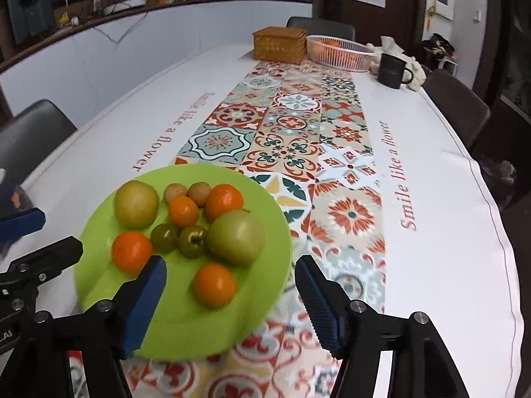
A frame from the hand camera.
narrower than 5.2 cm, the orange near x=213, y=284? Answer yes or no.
Yes
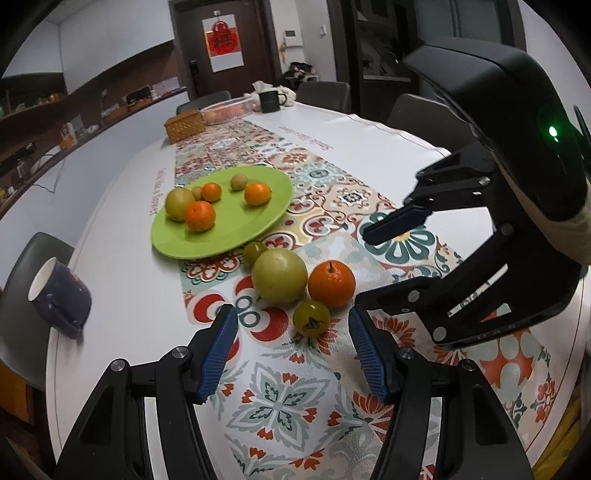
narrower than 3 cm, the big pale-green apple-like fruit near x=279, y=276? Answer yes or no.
No
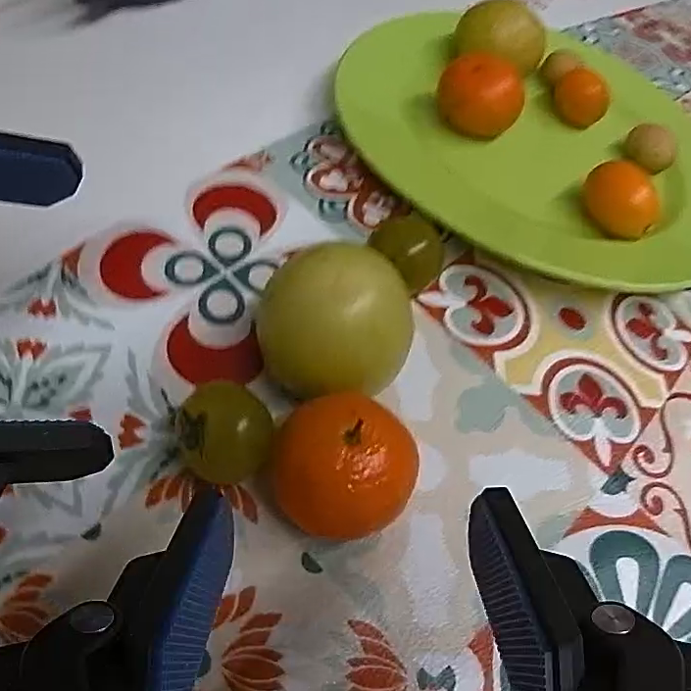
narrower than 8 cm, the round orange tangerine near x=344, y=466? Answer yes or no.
Yes
